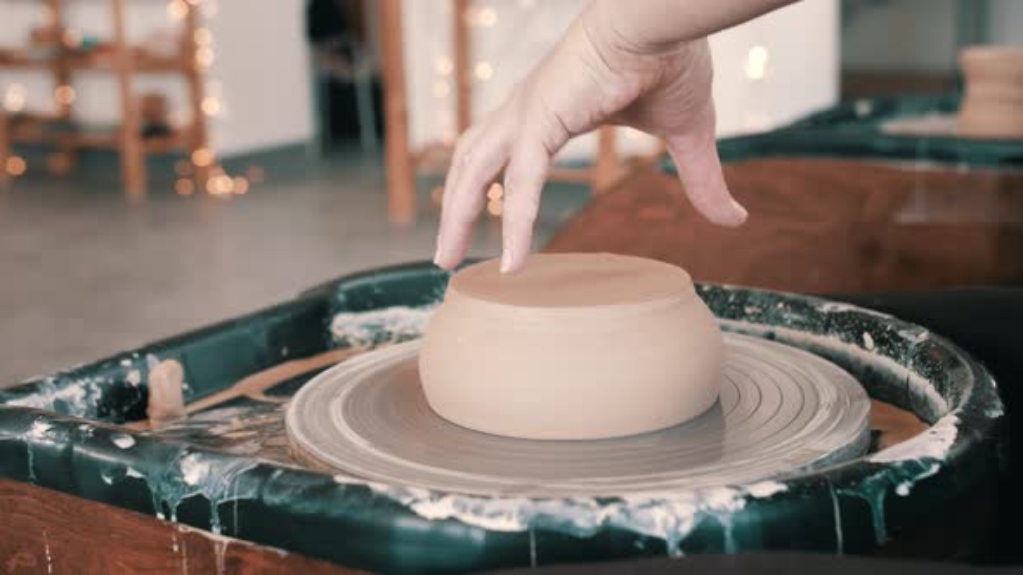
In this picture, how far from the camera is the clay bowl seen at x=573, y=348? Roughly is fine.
Approx. 98 cm.
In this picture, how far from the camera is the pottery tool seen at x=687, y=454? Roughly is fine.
Approx. 96 cm.
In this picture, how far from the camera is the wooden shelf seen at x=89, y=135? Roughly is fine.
Approx. 481 cm.
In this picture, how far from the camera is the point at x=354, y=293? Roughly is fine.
Approx. 122 cm.
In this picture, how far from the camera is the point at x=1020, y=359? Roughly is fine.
Approx. 106 cm.
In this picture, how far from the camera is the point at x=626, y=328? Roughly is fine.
Approx. 98 cm.
